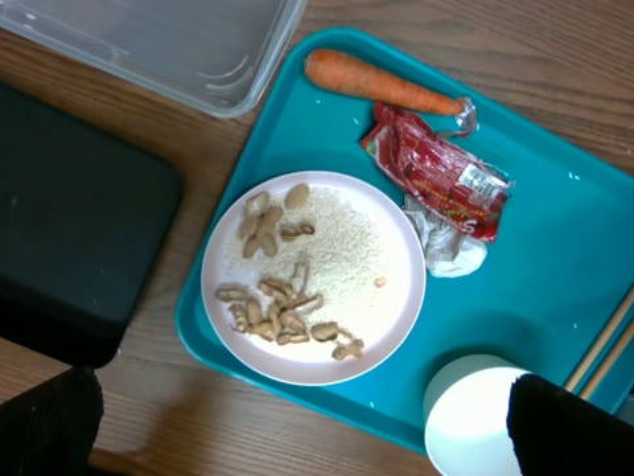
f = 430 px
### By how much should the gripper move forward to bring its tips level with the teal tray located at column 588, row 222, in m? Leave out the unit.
0.275

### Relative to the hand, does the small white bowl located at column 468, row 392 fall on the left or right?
right

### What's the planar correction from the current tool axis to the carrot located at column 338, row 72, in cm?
right 2.4 / up 4.3

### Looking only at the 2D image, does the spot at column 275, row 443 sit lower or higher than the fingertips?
lower

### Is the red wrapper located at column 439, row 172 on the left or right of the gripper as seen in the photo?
right

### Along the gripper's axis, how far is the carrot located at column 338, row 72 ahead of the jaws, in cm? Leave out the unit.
26.8

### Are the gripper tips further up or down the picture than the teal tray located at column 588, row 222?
down

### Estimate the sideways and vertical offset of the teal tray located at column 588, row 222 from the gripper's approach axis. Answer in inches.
right 9.8 / down 3.2

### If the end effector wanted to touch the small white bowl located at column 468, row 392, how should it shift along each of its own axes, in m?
right 0.151 / down 0.231 / forward 0.224

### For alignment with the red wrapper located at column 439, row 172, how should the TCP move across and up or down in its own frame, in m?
right 0.107 / down 0.032

